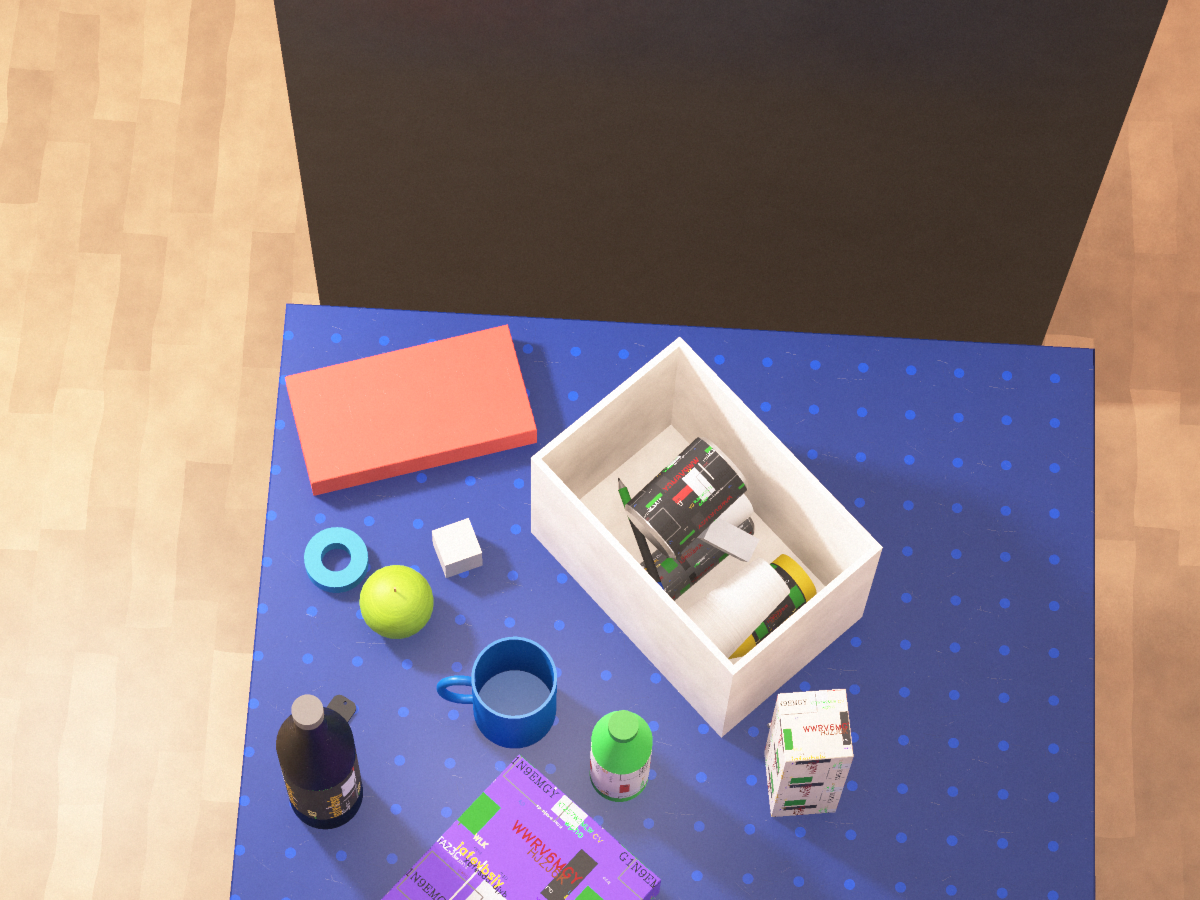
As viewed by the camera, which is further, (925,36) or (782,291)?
(782,291)

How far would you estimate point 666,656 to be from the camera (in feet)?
11.092

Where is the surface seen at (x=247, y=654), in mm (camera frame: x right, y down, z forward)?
(-445, 258, 4170)

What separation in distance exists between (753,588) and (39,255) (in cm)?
140.7

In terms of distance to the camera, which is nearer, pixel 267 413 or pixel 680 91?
pixel 680 91

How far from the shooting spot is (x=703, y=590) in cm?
347.5

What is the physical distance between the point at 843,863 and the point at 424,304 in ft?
3.440

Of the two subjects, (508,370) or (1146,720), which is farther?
(1146,720)

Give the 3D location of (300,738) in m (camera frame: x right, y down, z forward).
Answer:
(-0.286, 0.276, 3.158)

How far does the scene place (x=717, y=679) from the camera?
3276mm

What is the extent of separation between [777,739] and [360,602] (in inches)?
18.50

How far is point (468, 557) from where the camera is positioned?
135.58 inches

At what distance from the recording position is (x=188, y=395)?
429.5cm

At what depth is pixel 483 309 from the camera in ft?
13.450

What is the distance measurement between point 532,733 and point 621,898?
197 mm

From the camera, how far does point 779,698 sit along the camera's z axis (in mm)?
3218

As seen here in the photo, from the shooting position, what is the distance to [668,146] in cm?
365.0
